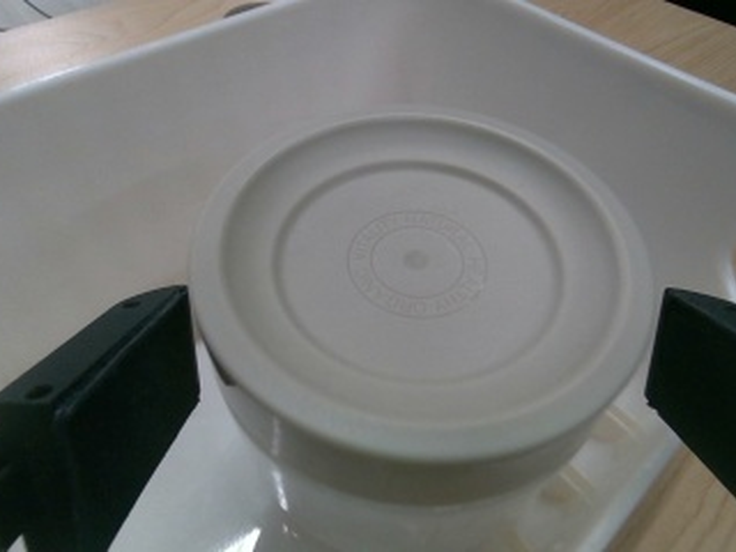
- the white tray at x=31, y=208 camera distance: 122 millimetres
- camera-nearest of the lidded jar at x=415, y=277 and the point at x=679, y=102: the lidded jar at x=415, y=277
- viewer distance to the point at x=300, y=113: 162 millimetres
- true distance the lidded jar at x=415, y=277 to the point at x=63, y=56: 311 millimetres
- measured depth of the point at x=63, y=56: 297 millimetres
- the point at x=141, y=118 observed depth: 129 millimetres
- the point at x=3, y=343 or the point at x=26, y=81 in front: the point at x=3, y=343
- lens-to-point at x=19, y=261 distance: 128 millimetres
